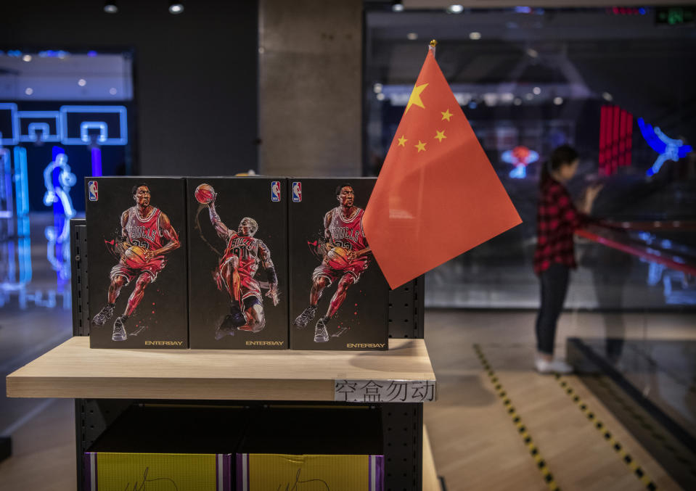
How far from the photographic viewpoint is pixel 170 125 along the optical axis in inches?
218

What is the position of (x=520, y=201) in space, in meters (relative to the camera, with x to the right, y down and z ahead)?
(1.79, -0.45, 6.50)

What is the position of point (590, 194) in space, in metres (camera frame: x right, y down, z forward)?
(1.78, -0.38, 4.58)

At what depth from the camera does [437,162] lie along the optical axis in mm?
1167

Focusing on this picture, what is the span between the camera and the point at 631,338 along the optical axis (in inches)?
148

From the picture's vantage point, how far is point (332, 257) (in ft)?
3.92

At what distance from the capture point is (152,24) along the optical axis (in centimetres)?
541

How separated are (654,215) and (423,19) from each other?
3.10 m

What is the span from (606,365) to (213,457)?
354cm

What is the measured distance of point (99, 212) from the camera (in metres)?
1.19

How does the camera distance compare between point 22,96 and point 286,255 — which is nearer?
point 286,255

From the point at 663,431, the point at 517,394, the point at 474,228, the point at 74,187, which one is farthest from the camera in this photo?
the point at 74,187

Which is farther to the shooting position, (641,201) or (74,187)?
(74,187)

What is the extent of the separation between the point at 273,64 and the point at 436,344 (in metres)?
2.51

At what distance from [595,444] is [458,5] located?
3.08m

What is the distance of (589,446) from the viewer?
315cm

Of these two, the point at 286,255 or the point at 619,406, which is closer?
the point at 286,255

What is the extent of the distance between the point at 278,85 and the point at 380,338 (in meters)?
3.54

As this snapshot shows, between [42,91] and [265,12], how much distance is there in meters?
4.10

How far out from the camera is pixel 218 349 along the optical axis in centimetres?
122

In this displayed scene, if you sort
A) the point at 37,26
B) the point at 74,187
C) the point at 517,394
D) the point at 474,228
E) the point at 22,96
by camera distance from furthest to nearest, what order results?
the point at 74,187
the point at 22,96
the point at 37,26
the point at 517,394
the point at 474,228

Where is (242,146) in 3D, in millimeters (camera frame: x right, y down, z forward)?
(-945, -880, 5574)

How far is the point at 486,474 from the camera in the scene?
9.39 ft
